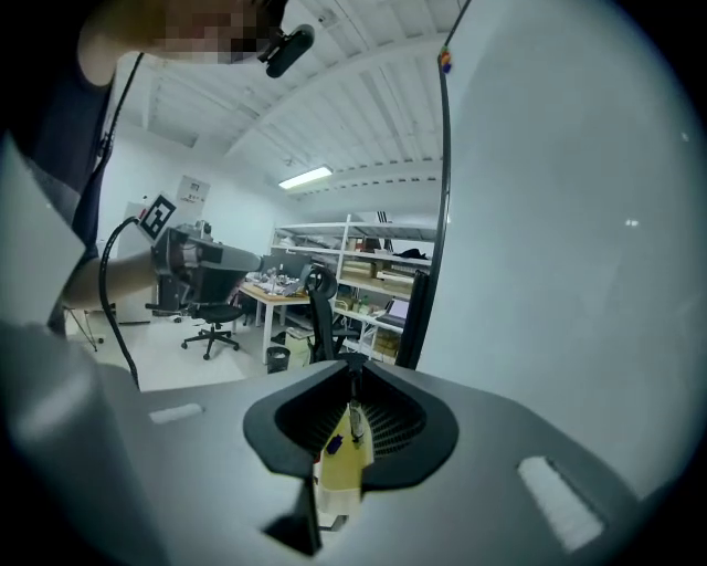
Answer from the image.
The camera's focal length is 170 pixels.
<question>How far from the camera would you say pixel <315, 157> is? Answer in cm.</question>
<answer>225.8cm</answer>
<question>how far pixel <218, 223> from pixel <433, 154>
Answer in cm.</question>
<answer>333.7cm</answer>
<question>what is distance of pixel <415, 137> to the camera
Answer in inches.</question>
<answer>60.4in</answer>
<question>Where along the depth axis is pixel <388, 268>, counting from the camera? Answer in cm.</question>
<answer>213.4cm</answer>
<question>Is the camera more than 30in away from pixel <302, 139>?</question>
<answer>yes</answer>
